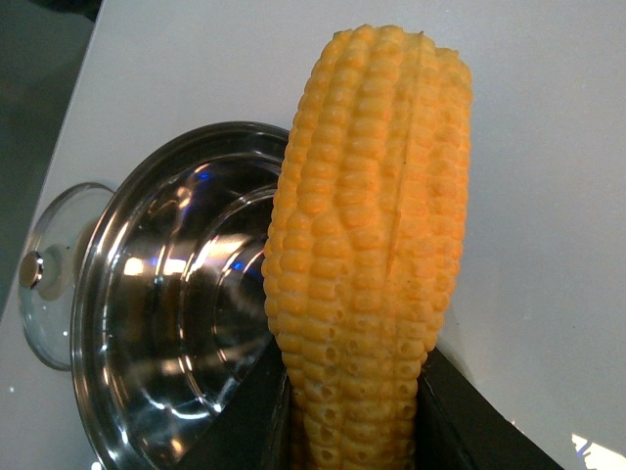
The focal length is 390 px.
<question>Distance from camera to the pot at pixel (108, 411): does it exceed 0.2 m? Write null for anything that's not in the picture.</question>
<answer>Yes.</answer>
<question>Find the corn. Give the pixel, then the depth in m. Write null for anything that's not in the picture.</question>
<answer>(367, 245), 0.070 m</answer>
